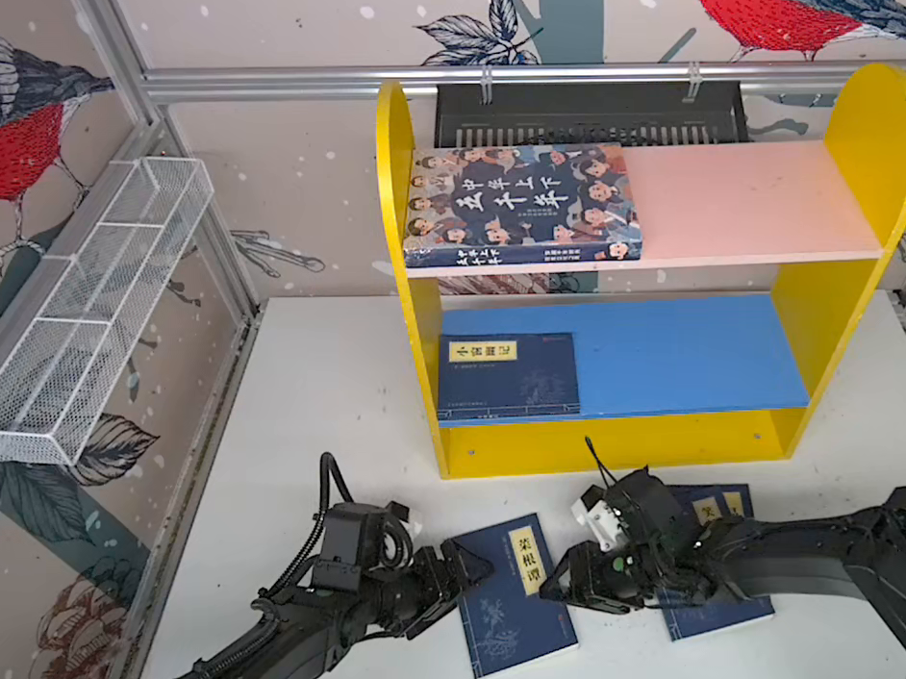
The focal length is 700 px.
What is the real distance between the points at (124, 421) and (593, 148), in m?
0.715
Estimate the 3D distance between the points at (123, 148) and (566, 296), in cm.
70.2
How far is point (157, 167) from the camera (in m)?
0.920
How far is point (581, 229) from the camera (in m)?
0.694
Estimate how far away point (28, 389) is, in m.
0.707
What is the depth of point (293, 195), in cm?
107.2
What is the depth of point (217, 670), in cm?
49.0
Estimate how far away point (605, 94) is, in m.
0.937
